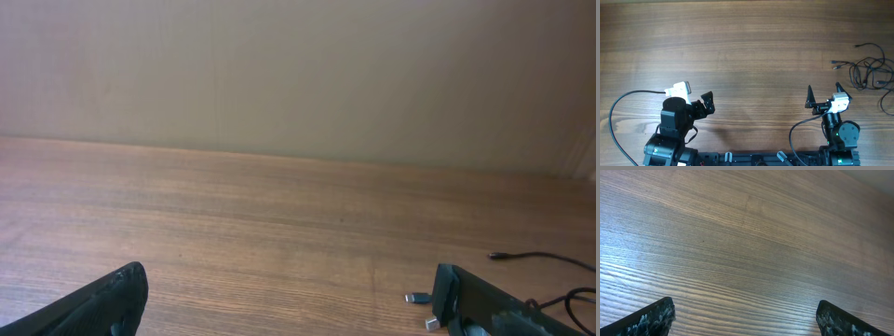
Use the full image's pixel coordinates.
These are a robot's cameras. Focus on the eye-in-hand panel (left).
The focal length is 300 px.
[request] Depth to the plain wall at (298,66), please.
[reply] The plain wall at (298,66) appears at a camera distance of 56 cm.
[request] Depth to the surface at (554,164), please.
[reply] The surface at (554,164) appears at a camera distance of 60 cm.
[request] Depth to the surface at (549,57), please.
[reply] The surface at (549,57) appears at a camera distance of 52 cm.
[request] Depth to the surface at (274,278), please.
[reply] The surface at (274,278) appears at a camera distance of 33 cm.
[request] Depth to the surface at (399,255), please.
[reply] The surface at (399,255) appears at a camera distance of 38 cm.
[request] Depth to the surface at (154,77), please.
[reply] The surface at (154,77) appears at a camera distance of 60 cm.
